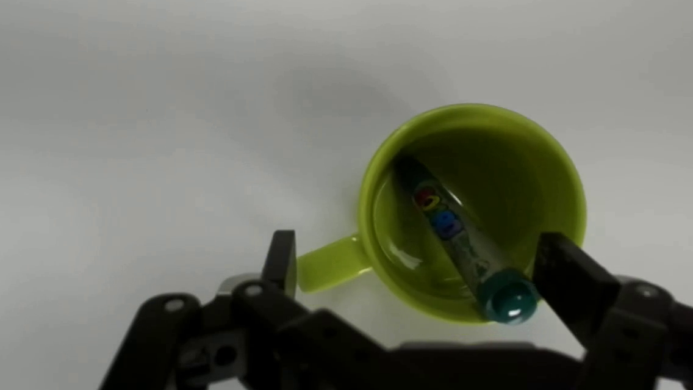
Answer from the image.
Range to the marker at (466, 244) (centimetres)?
18.0
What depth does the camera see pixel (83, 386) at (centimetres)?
27.4
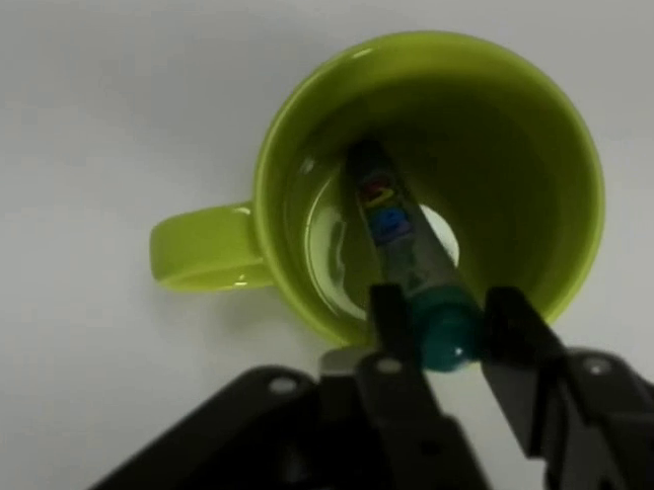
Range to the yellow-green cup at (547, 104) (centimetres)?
18.9
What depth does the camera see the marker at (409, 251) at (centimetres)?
18.0
